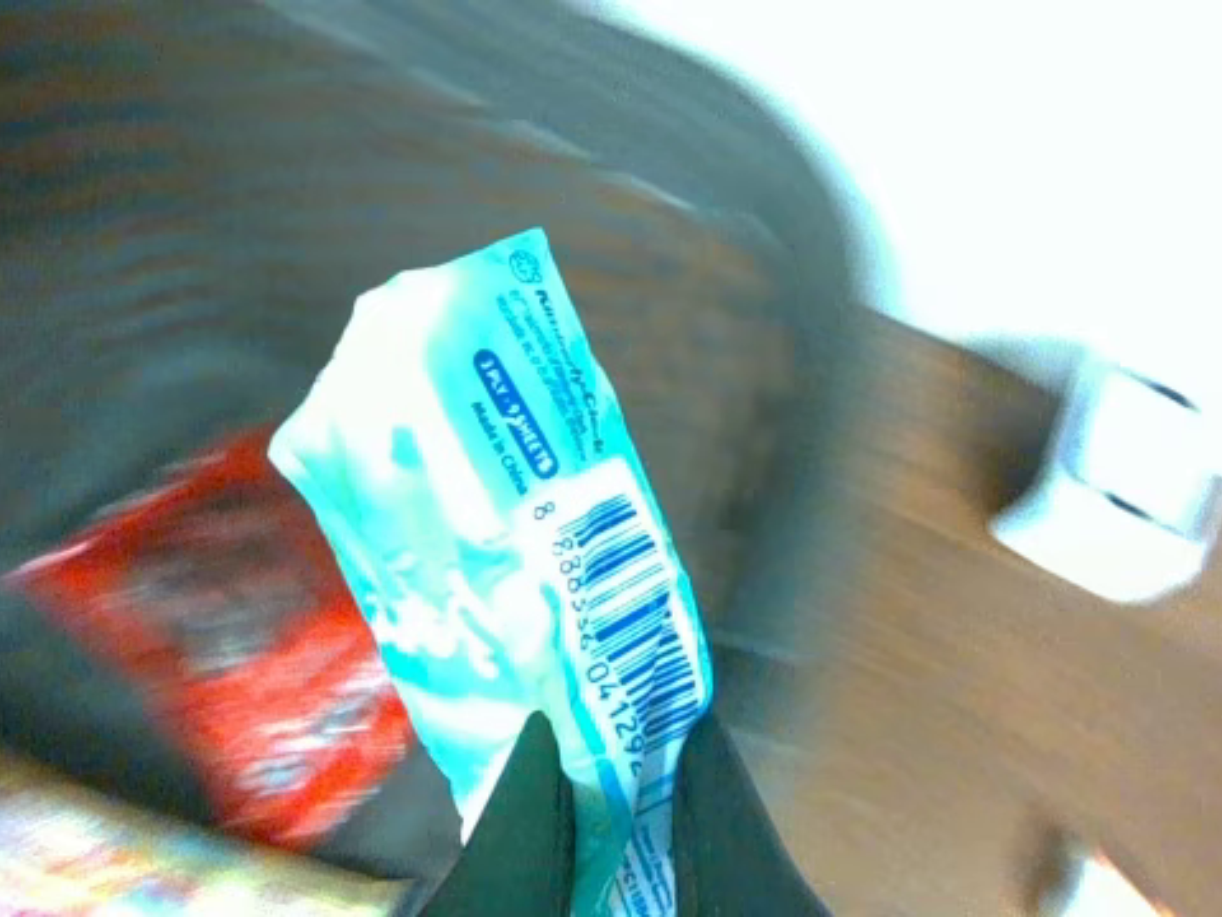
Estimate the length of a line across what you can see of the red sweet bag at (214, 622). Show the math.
Real size ≈ 17.9 cm
Endpoints: (135, 498), (339, 818)
Size in pixels = √((339 − 135)² + (818 − 498)²) = 379 px
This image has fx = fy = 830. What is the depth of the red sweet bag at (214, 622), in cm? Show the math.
Distance from the camera = focal length × real size ÷ size in pixels = 830 × 17.9 ÷ 379 = 39.2 cm
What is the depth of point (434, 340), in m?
0.08
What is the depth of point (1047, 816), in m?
0.49
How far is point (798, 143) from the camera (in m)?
0.51
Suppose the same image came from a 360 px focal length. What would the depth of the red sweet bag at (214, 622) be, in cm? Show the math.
Distance from the camera = focal length × real size ÷ size in pixels = 360 × 17.9 ÷ 379 = 17.0 cm
